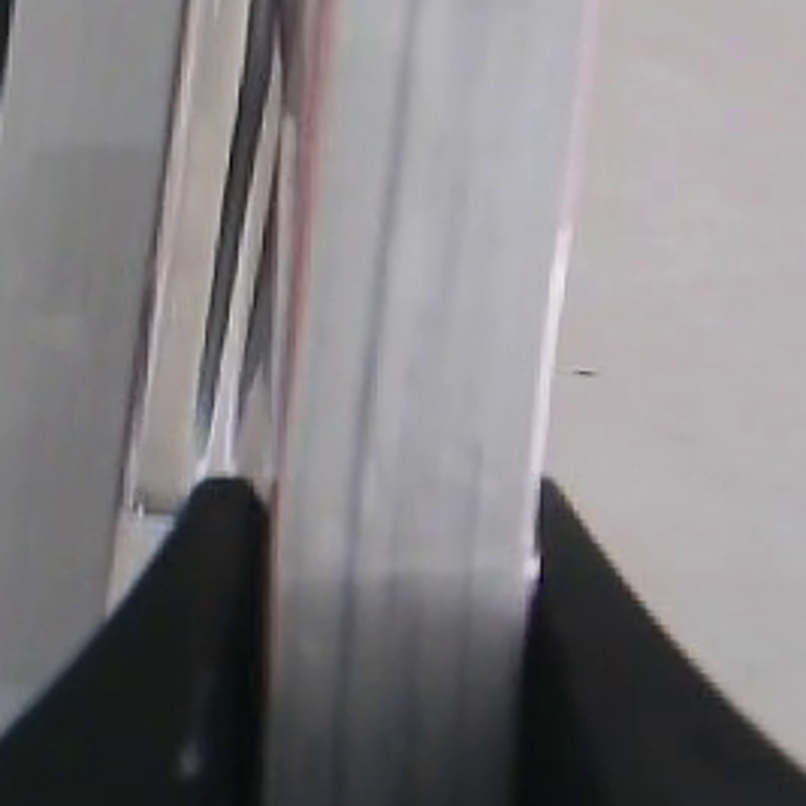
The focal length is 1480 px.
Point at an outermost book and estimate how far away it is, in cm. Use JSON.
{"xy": [463, 73], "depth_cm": 8.5}
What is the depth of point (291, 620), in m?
0.088
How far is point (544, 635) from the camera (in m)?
0.088
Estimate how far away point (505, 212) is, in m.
0.085
